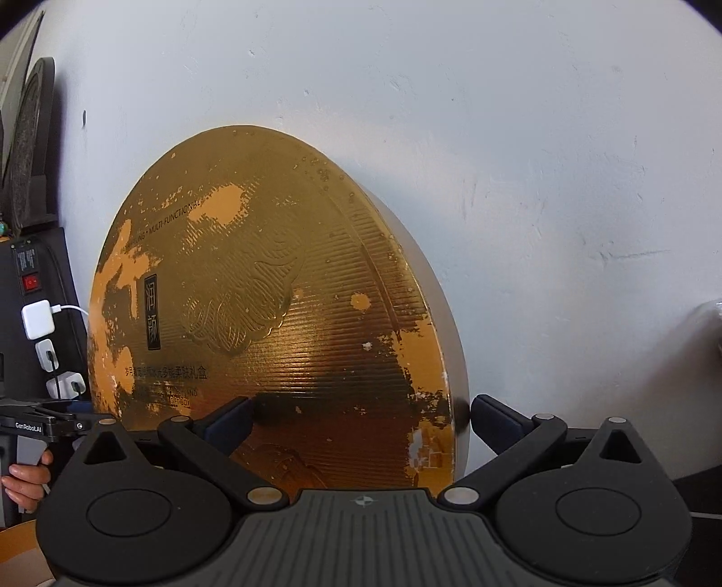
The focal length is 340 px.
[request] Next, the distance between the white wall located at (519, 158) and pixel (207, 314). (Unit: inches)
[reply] 7.3
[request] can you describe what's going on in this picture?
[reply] a black two-fingered gripper is in the foreground, with a big round gold object between its fingers. the gold surface is worn and scuffed in patches, and behind it is a plain pale wall. off to the left there's a hand, part of another gripper-like device and some white plugs on a dark surface.
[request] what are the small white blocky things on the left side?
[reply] they look like white power adapters or plugs.
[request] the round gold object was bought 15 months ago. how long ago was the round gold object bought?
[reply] it was bought 15 months ago.
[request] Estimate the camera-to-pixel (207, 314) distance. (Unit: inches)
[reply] 5.7
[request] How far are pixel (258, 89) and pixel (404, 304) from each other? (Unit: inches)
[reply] 8.7
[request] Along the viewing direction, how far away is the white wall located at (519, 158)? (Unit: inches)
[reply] 6.4
